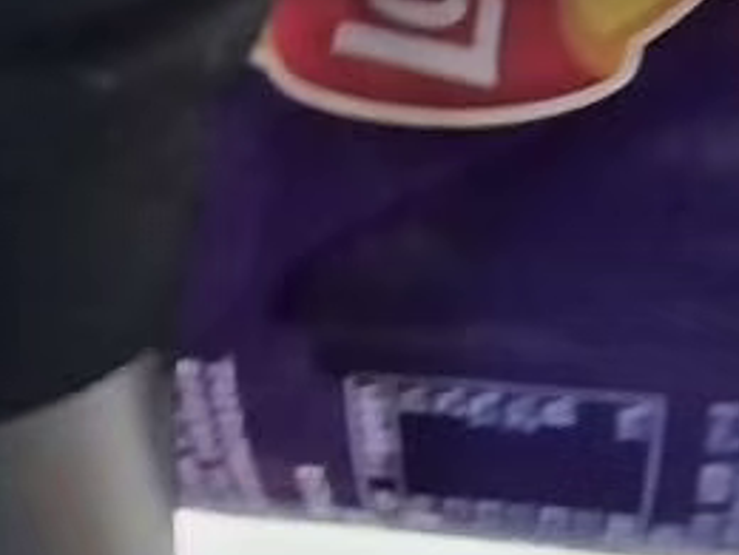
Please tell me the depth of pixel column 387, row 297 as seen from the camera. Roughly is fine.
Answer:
The distance from the camera to pixel column 387, row 297 comes out to 78 mm.
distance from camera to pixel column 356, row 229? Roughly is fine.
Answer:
From the lens, pixel column 356, row 229 is about 79 mm away.
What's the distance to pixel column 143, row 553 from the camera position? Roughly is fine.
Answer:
The photo places pixel column 143, row 553 at a depth of 73 mm.
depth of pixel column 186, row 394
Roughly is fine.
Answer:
The camera sees pixel column 186, row 394 at a depth of 84 mm.
